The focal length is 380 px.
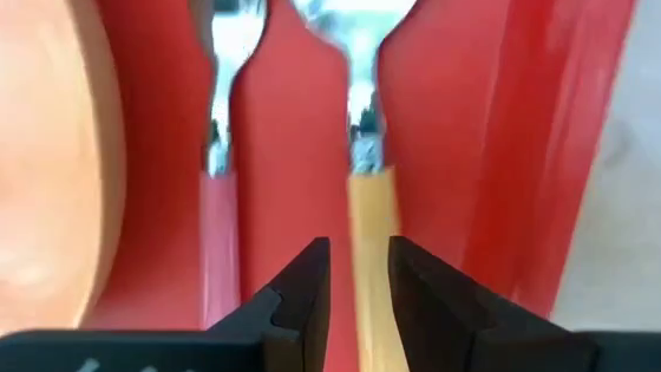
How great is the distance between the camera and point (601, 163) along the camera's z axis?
0.361 feet

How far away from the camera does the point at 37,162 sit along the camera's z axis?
0.149 meters

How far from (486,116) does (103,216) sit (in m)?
0.119

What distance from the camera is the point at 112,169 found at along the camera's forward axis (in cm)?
11.5

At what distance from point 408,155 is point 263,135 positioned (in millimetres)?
51

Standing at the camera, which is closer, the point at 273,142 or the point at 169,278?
the point at 273,142

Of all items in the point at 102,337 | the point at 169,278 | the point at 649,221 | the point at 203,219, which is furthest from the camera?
the point at 169,278

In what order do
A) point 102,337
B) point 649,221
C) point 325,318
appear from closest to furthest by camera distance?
point 102,337 → point 325,318 → point 649,221

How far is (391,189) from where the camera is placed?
0.377 feet

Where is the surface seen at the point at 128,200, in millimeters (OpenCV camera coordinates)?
(-85, 6, 157)

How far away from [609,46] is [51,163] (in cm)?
18.5

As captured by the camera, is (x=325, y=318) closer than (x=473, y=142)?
Yes

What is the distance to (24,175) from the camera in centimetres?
15.3

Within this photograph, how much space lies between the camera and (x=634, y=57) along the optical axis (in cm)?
10.2

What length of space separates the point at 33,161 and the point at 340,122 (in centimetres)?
12.7

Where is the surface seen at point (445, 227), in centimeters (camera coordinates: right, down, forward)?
(3.7, 1.3, 12.5)

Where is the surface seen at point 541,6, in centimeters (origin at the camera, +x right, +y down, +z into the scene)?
(5.2, -4.4, 9.5)

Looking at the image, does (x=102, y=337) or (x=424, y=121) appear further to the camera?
(x=424, y=121)

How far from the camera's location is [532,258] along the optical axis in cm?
10.2

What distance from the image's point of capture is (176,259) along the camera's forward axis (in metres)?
0.159

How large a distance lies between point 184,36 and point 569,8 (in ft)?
0.381

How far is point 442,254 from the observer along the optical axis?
0.127 metres

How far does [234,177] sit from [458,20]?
0.286ft
